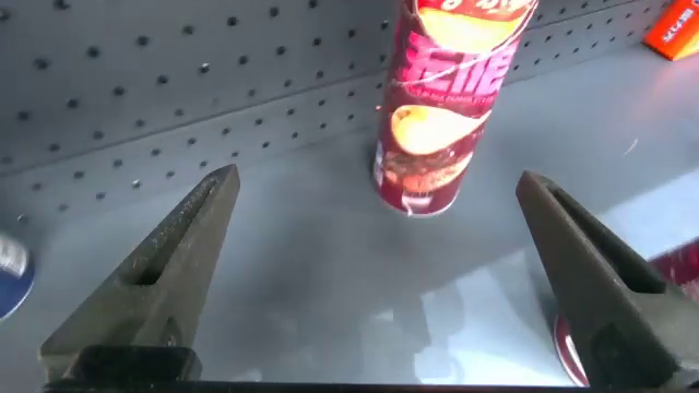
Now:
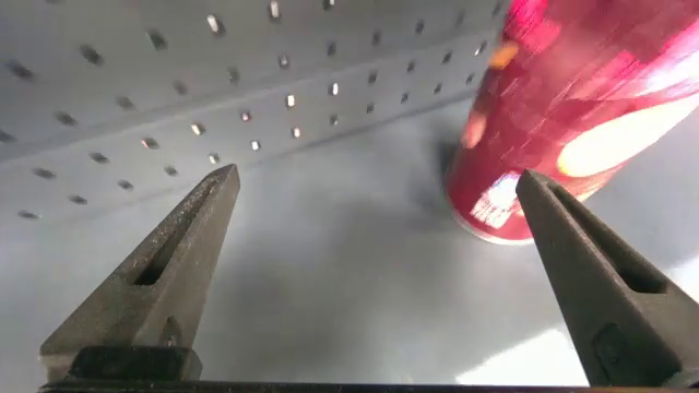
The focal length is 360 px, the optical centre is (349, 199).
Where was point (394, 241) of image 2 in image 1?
[340, 222]
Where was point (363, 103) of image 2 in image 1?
[316, 121]
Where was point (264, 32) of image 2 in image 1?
[239, 73]
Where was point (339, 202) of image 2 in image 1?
[298, 195]
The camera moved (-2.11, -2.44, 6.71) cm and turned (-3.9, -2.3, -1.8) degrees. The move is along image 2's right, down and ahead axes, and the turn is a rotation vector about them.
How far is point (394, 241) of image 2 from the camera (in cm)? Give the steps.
In image 1: (340, 222)
Lens distortion: small
With the camera's turn undone = (340, 222) rotated by (3.9, 2.3, 1.8) degrees = (354, 197)
Disparity in y = 197 − 241 = -44 px
Pixels from centre = 197 − 199 = -2 px
Depth = (focal length × move down − pixels from centre × move ahead) ÷ disparity = (360 × (-2.44) − (-2) × 6.71) ÷ (-44) = (-878.4 − (-13.42)) ÷ (-44) = -864.98 ÷ (-44) = 19.7 cm
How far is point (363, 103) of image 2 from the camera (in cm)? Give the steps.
In image 1: (316, 121)
Lens distortion: small
With the camera's turn undone = (316, 121) rotated by (3.9, 2.3, 1.8) degrees = (333, 94)
Disparity in x = 333 − 363 = -30 px
Pixels from centre = 333 − 349 = -16 px
Depth = (focal length × move right − pixels from centre × move ahead) ÷ disparity = (360 × (-2.11) − (-16) × 6.71) ÷ (-30) = (-759.6 − (-107.36)) ÷ (-30) = -652.24 ÷ (-30) = 21.7 cm
